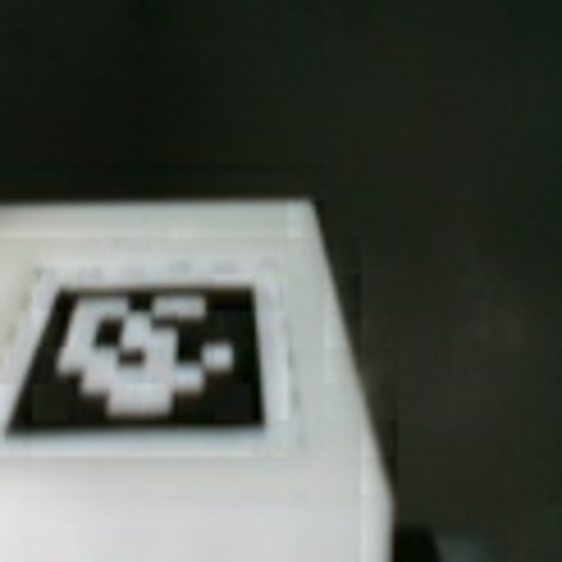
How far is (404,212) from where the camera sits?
137mm

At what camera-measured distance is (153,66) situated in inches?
4.96

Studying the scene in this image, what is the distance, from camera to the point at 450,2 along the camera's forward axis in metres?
0.128

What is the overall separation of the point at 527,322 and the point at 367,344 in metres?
0.031

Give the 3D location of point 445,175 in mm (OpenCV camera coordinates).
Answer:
(30, -11, 136)

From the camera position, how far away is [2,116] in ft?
0.413

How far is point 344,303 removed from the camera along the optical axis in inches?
5.52

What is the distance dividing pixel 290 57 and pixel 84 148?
38mm

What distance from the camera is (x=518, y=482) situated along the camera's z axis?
0.501 ft

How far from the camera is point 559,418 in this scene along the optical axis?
0.492 feet

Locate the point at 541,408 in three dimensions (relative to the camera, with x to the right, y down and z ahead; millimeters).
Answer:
(51, 14, 149)

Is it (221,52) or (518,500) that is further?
(518,500)

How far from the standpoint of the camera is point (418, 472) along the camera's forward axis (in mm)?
150

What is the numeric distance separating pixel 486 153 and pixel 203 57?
0.173 feet

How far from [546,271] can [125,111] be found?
3.18 inches

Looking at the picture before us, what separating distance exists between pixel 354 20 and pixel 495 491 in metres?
0.064

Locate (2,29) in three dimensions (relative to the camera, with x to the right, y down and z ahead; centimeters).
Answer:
(-4.9, -2.5, 12.2)

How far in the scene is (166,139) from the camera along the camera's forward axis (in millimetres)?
129

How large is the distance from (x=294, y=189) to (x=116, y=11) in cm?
3.7
